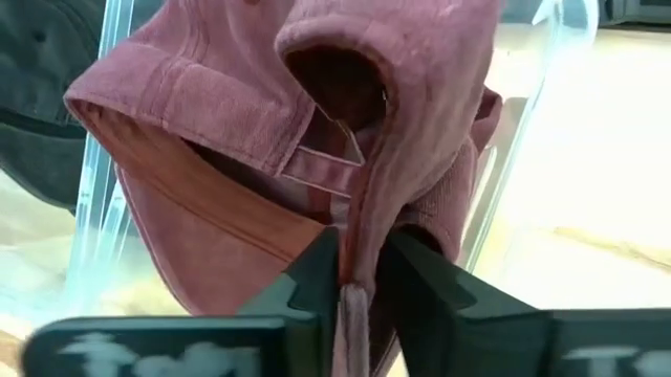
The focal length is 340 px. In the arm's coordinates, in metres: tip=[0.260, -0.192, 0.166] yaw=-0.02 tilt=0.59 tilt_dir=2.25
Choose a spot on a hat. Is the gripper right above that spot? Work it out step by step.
Hat: pixel (263, 116)
Going straight down, the gripper lands at: (434, 226)
Gap right in the image ≈ -0.042 m
Gap up in the image ≈ 0.047 m
Image right, in the arm's axes = (cos(yaw), sin(yaw)) = (cos(-0.02), sin(-0.02)) = (1.000, -0.020)
Image up, in the arm's axes = (-sin(yaw), cos(yaw)) = (0.020, 1.000)
Move = gap right * image right + gap up * image up = -0.042 * (1.000, -0.020) + 0.047 * (0.020, 1.000) = (-0.041, 0.048) m
Goal = tip + move = (0.260, -0.192) + (-0.041, 0.048) = (0.219, -0.144) m
Distance to move = sqrt((-0.041)^2 + 0.048^2) = 0.063 m
Lined up (within 0.02 m)? 0.063 >= 0.02, so no
